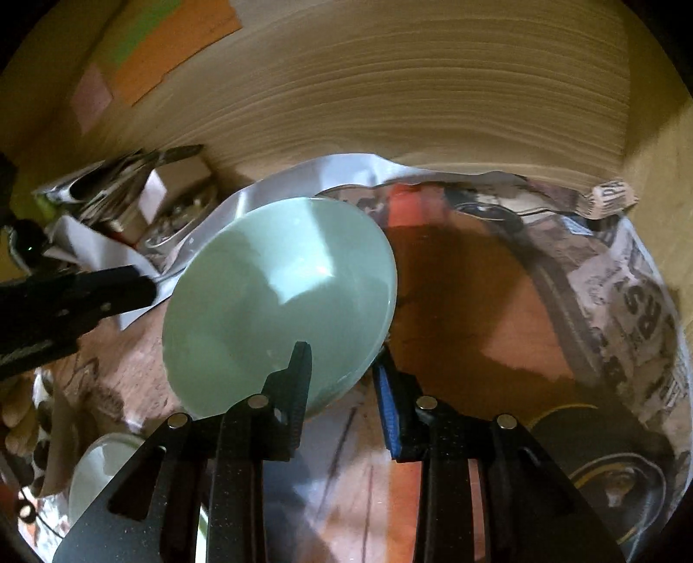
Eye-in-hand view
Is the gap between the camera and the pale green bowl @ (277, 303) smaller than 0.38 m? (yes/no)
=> yes
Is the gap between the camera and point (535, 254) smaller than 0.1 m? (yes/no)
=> no
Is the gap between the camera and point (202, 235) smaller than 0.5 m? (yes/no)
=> yes
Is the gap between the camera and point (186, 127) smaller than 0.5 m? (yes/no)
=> yes
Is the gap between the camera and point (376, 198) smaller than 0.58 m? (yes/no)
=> yes
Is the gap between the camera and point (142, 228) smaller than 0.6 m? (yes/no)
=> yes
